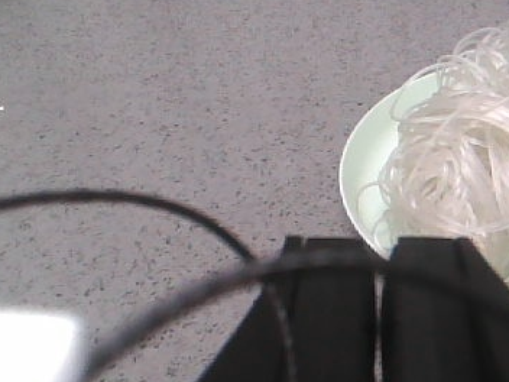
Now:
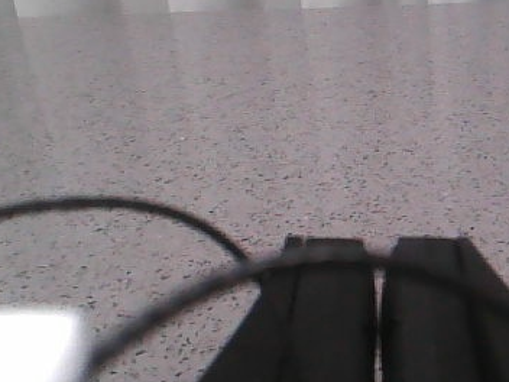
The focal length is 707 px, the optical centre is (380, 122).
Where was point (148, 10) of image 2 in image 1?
out of view
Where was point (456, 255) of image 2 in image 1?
on the gripper
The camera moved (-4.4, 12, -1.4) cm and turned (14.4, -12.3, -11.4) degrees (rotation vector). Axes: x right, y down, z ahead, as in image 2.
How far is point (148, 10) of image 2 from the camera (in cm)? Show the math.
Same point in image 1: out of view, so can't triangulate
Depth by eye ≈ 71.5 cm
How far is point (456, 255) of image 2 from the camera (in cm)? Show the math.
Same point in image 1: it moves with the camera, so can't triangulate
Depth by eye ≈ 10.9 cm
